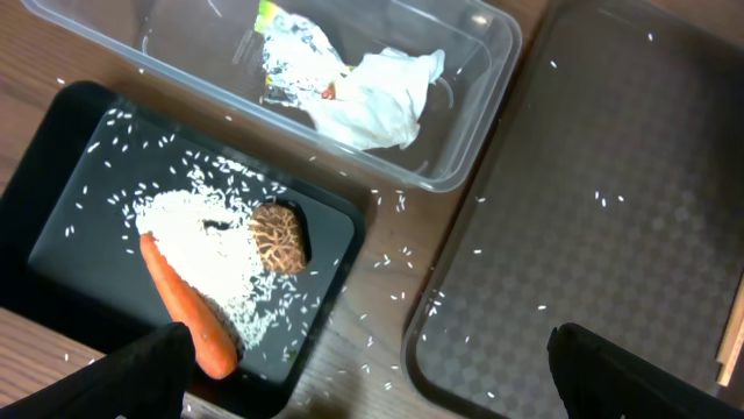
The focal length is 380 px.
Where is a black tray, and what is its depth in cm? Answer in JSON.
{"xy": [78, 286], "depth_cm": 32.9}
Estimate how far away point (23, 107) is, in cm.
33.6
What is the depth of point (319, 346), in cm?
33.6
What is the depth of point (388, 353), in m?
0.337
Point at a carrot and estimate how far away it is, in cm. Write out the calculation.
Pixel: (190, 312)
Edge pixels: (146, 234), (227, 374)
Size in the image = sqrt((227 - 146)^2 + (374 - 234)^2) = 162 px
Physical size: about 14.0 cm
Distance = focal length * physical size / size in the image = 380 * 14.0 / 162 = 32.8 cm
